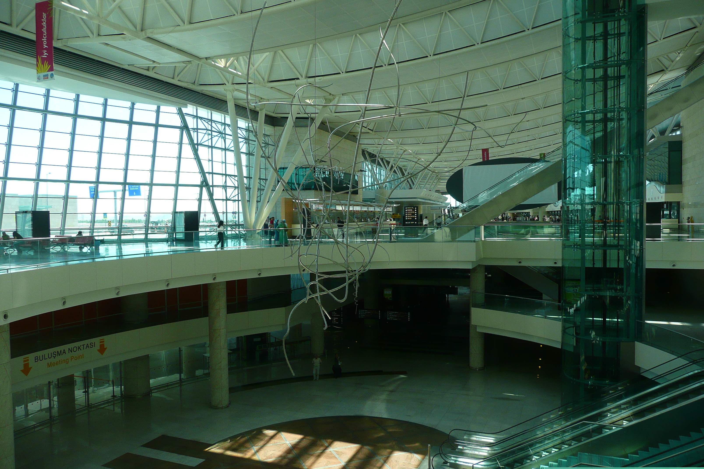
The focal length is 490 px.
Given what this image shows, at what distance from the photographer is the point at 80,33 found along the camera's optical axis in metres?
18.9

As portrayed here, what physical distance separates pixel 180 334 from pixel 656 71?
3149 centimetres

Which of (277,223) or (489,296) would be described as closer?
(489,296)

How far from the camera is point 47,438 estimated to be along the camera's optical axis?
15664 millimetres

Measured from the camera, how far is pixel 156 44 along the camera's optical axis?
19125 mm

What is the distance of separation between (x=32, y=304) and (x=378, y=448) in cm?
967

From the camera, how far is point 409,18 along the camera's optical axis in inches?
700

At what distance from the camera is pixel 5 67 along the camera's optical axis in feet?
62.6

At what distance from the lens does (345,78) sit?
23594 millimetres

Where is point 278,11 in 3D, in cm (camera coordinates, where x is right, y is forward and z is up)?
(-246, 1633, 748)

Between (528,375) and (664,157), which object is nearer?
(528,375)

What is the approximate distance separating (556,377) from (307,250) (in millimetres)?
20517

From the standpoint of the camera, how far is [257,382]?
2103 centimetres

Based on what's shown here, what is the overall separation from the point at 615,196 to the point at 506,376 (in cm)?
1159

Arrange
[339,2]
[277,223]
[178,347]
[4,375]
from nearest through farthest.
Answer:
1. [4,375]
2. [339,2]
3. [178,347]
4. [277,223]

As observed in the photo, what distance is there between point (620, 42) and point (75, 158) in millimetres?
23148

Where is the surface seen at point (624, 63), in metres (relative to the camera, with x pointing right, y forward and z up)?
(6.26, 11.20, 3.93)

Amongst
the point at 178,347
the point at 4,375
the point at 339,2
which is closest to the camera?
the point at 4,375

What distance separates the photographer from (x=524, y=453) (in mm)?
11125

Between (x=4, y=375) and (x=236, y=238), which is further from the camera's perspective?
(x=236, y=238)

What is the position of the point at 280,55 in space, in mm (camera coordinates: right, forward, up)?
(-3490, 23891, 8754)

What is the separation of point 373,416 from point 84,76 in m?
18.7

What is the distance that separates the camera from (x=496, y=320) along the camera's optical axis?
1970 centimetres
